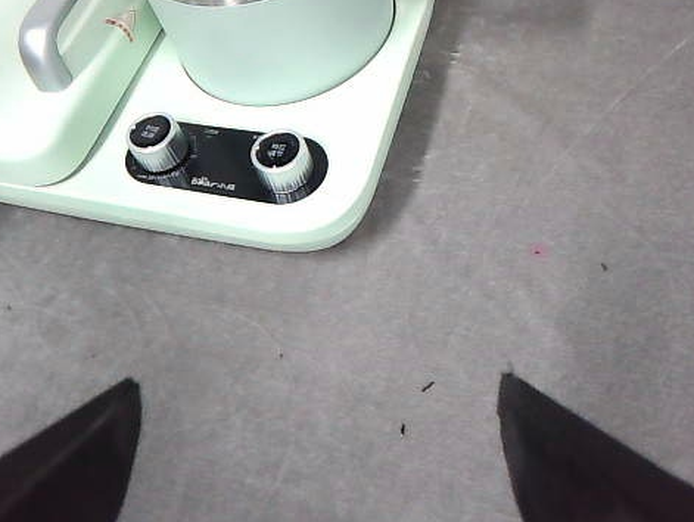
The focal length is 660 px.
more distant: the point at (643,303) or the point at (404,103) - the point at (404,103)
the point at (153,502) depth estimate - 0.363 meters
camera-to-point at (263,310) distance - 0.412 meters
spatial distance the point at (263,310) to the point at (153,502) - 0.123 meters
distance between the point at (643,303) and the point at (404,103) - 0.209 meters
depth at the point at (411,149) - 0.455 meters
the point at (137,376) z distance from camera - 0.403 meters
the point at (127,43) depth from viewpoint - 0.443 meters
